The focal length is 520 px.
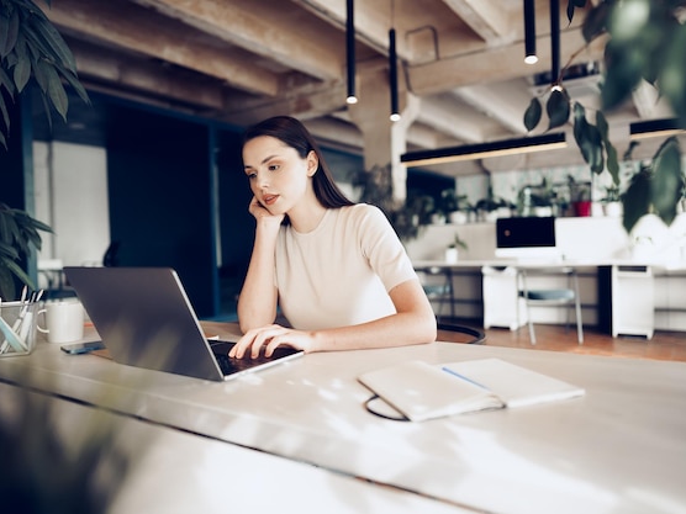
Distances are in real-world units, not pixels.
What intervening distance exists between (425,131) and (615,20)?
1089 centimetres

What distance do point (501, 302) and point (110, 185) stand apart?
6.61 metres

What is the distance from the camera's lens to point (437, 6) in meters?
5.38

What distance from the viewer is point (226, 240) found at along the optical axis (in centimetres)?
923

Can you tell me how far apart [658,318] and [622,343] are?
1.07m

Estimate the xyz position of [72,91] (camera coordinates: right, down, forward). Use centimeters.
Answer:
(-289, -176, 558)

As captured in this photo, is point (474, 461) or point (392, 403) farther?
point (392, 403)

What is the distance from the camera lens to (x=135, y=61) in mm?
6339

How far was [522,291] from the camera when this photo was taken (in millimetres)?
5880

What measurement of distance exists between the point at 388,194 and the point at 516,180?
324 inches

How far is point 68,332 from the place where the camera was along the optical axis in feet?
4.49

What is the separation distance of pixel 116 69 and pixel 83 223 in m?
3.78

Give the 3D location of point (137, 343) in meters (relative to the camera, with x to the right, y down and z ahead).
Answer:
(-0.40, 0.17, 1.01)

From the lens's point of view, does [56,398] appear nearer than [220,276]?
Yes

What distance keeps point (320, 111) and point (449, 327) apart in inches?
219

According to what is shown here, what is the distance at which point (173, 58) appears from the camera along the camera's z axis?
5584 mm

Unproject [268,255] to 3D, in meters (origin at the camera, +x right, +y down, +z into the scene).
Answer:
(-0.25, 0.00, 1.72)

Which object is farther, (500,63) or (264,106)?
(264,106)

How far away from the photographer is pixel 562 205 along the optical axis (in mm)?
6679

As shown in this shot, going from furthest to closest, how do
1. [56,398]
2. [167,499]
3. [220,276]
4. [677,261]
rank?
[220,276] > [677,261] > [56,398] > [167,499]

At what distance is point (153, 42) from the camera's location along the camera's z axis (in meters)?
5.34

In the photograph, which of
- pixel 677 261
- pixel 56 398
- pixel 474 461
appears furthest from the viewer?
pixel 677 261

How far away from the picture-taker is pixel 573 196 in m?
6.75
